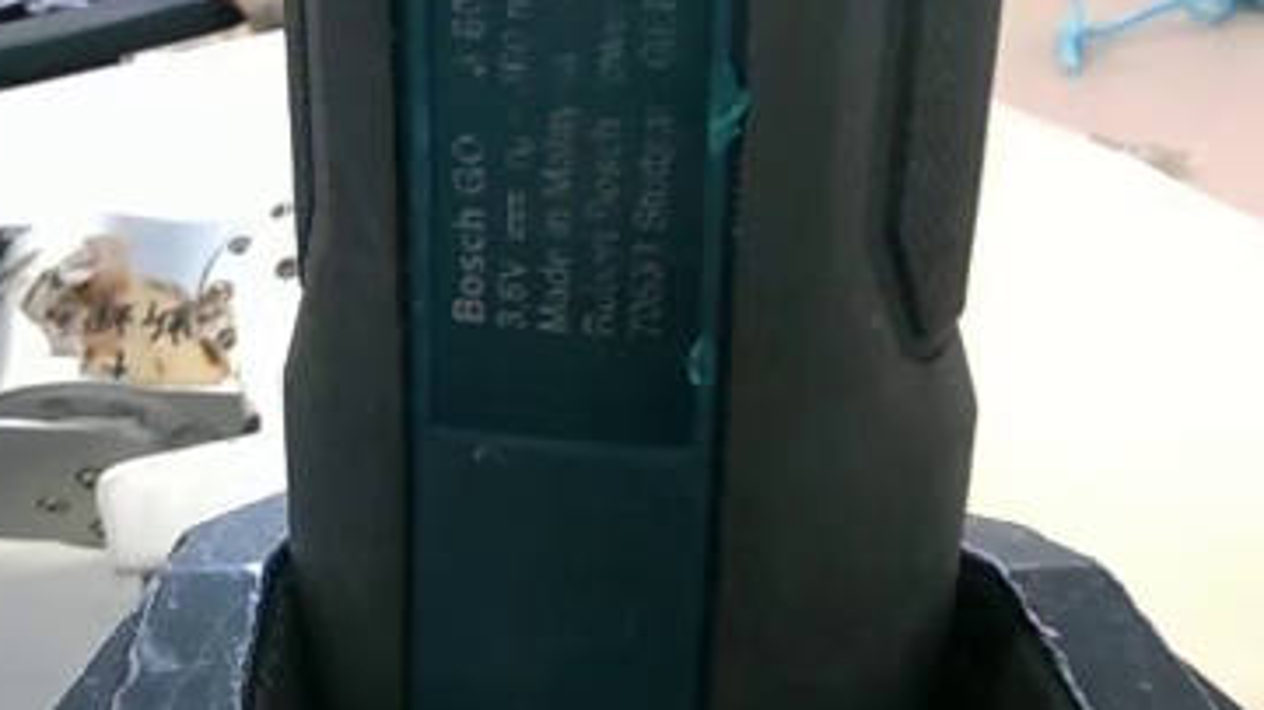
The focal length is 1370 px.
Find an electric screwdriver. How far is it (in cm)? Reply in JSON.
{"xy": [642, 1], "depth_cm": 5.8}
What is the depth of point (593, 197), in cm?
6.0
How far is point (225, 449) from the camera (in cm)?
24.5
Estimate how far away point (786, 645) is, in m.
0.07
